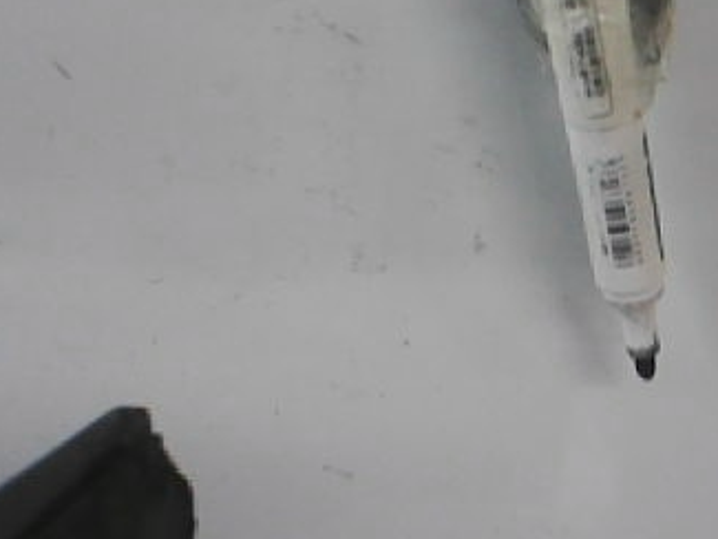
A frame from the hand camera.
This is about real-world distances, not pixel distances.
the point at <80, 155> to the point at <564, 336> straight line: 109 mm
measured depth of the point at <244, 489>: 261 mm
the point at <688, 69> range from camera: 208 mm
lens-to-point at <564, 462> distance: 249 mm
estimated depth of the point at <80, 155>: 234 mm
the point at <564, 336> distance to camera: 236 mm
